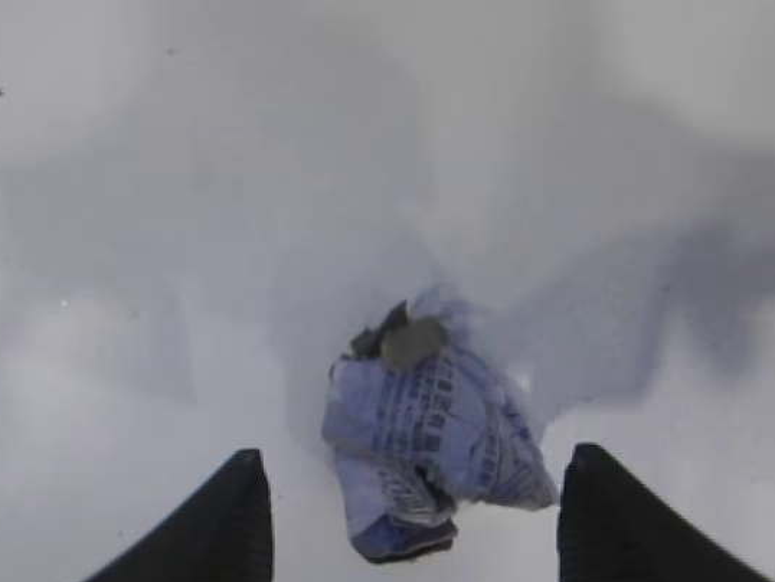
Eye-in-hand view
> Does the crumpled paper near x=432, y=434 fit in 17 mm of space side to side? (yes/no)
no
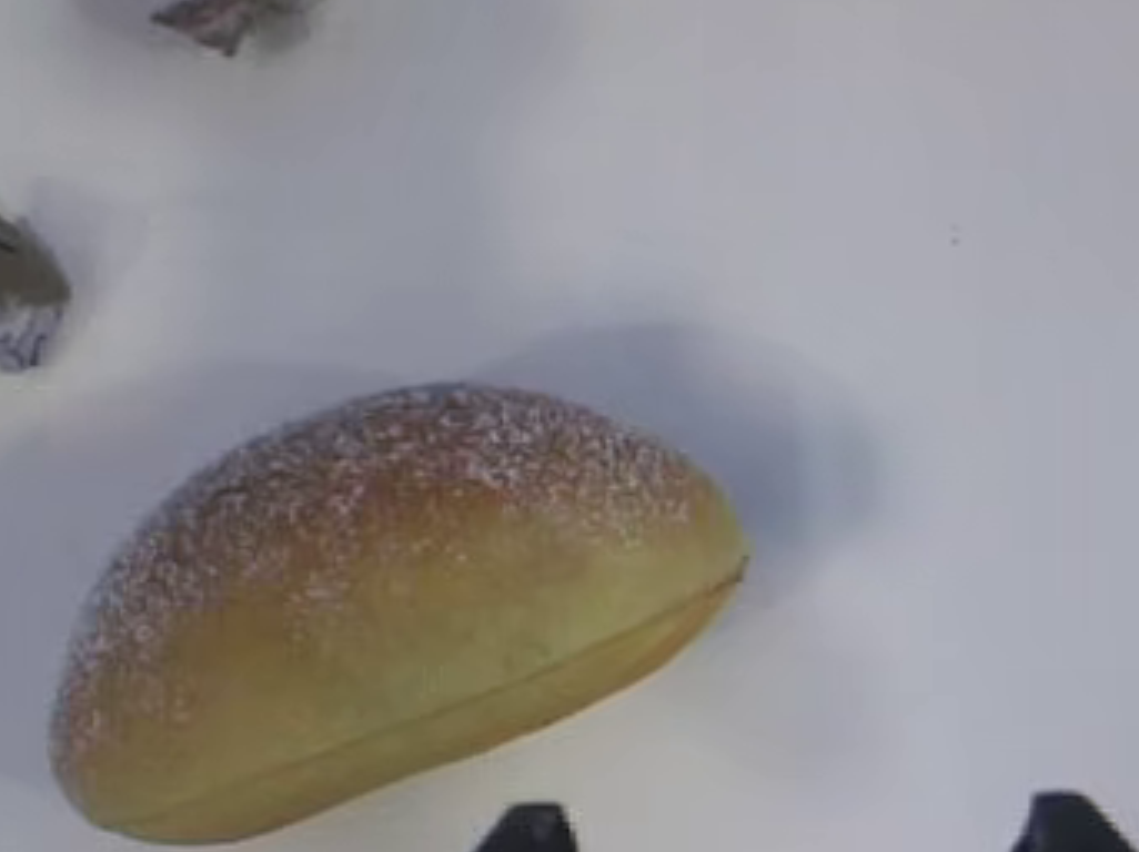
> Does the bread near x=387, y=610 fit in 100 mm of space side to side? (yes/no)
yes
